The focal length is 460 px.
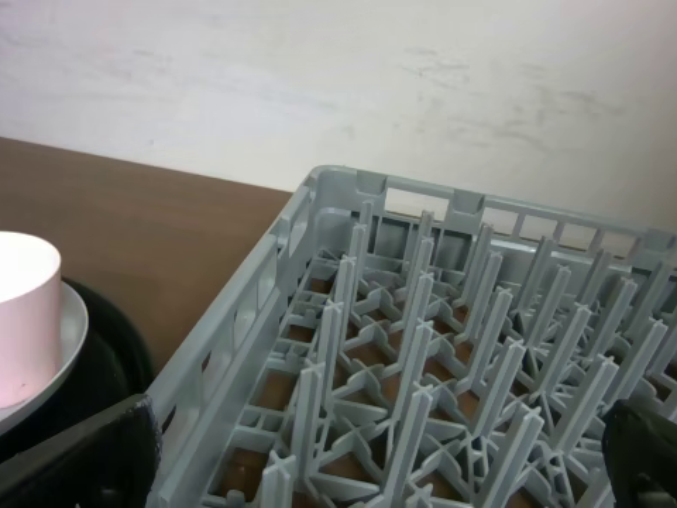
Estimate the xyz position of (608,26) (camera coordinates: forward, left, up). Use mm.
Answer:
(479, -299, 253)

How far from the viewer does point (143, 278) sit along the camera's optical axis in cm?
42.1

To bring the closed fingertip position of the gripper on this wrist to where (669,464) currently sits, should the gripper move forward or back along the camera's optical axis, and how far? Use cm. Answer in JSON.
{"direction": "back", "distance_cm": 2.5}

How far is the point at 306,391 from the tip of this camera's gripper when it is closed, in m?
0.14

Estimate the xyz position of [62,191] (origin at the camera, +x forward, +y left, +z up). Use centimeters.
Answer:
(55.4, 31.8, 7.3)

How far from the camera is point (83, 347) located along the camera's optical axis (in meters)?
0.33

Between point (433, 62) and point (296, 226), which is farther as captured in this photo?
point (433, 62)

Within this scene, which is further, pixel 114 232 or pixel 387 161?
pixel 387 161

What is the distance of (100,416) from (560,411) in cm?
31.5

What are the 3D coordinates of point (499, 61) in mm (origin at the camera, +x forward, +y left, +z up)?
(516, -188, 224)

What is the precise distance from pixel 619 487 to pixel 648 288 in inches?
15.66

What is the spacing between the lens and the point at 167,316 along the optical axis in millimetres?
379

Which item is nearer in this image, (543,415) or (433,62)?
(543,415)

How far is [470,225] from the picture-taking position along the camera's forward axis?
0.45 meters

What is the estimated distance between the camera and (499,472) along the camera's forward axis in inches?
8.87

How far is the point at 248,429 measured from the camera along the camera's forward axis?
0.27 meters

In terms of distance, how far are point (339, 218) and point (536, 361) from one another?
226 mm

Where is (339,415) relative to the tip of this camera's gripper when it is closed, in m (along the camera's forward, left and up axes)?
(0.195, 0.007, -0.067)

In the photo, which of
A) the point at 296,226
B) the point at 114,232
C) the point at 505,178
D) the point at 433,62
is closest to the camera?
the point at 296,226

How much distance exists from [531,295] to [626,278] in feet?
0.28

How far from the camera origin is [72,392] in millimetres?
300

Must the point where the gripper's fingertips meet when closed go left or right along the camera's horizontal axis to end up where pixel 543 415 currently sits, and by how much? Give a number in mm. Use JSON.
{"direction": "right", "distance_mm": 135}

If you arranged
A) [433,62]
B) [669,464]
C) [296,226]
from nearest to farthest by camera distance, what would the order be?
[669,464] < [296,226] < [433,62]

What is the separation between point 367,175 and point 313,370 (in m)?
0.26

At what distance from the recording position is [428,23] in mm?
512

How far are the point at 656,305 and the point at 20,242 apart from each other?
525mm

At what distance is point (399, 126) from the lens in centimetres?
57.1
